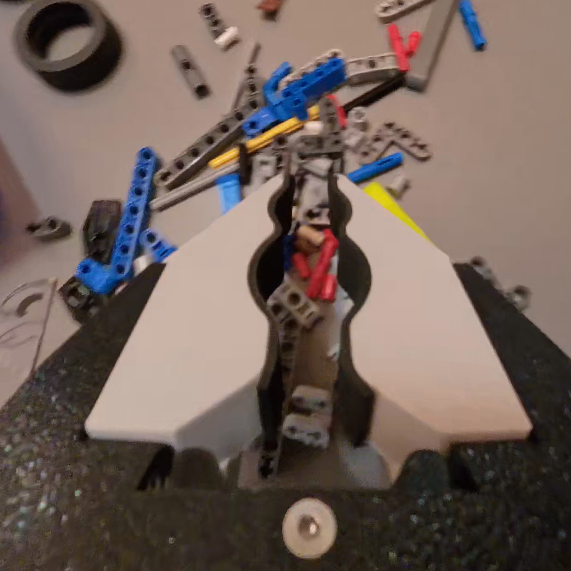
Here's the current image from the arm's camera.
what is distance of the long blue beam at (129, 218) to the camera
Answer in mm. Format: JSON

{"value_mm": 178}

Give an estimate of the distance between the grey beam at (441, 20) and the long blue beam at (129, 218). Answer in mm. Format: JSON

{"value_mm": 156}

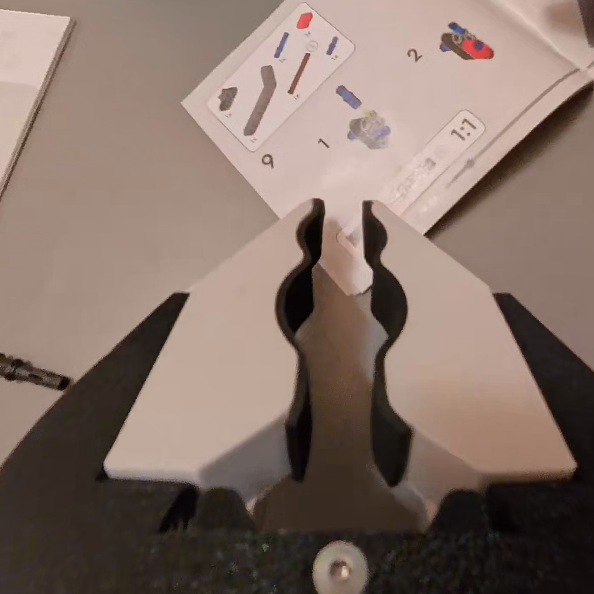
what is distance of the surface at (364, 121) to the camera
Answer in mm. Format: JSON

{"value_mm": 158}

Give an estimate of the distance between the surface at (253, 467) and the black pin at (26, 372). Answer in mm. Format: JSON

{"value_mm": 117}

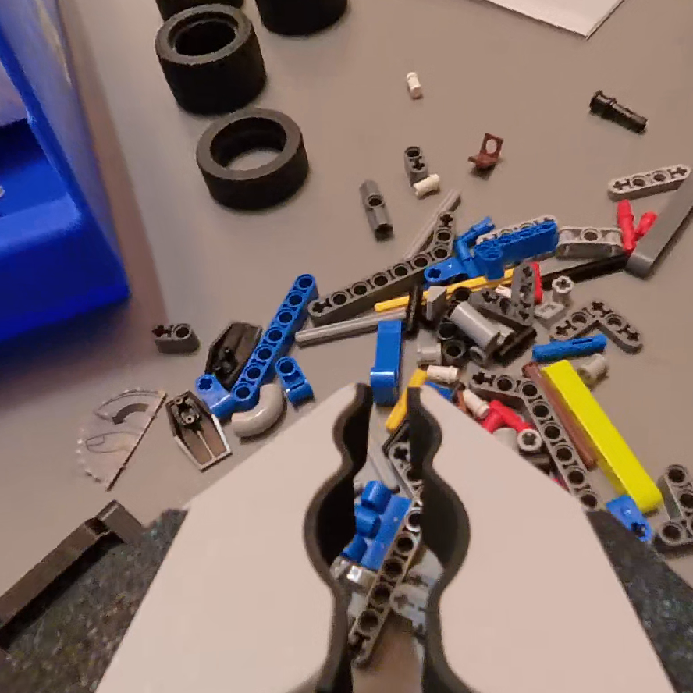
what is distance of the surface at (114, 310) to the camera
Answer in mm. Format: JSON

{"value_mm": 248}

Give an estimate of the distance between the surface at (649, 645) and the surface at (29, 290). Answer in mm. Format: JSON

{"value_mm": 202}

